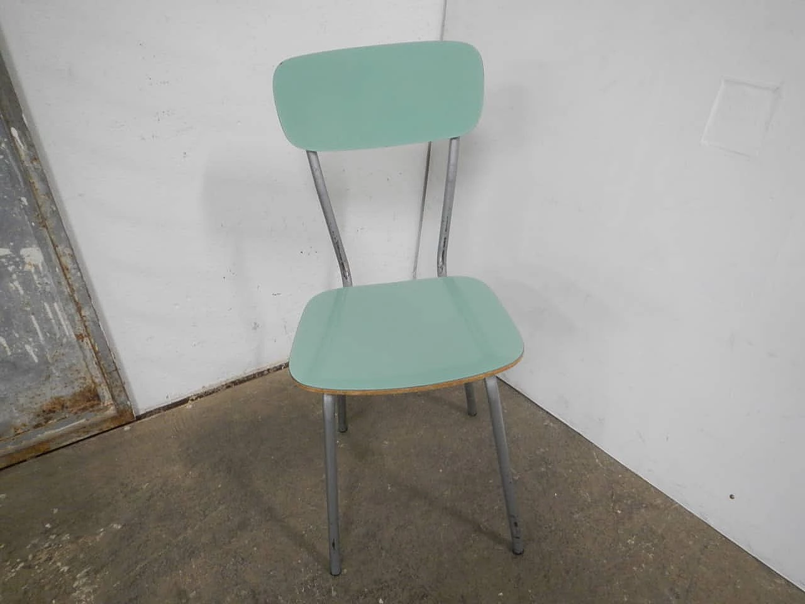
Query: For this photo, is the chair backrest or the spot at pixel <405, 187> closer to the camera?
Result: The chair backrest
Query: For this photo, is the green formica chair at <414, 307> or the spot at pixel <470, 165> closer to the camera?
Result: The green formica chair at <414, 307>
Query: Is the camera more than 130 cm away from the spot at pixel <643, 19>? (Y/N)
Result: N
Query: Find the depth of the chair seat. Measure in centimetres.
Result: 89.4 cm
Query: Now find how far the green formica chair at <414, 307> is from the chair seat at <403, 336>. Measure in centimetres.
Result: 9.3 cm
Query: Say the depth of the spot at pixel <395, 59>. Measure in centimetres.
Result: 96.4 cm
Query: Please determine how far apart the spot at pixel <395, 59> and the chair backrest at <380, 95> are. Measure in centimetres.
Result: 6.5 cm
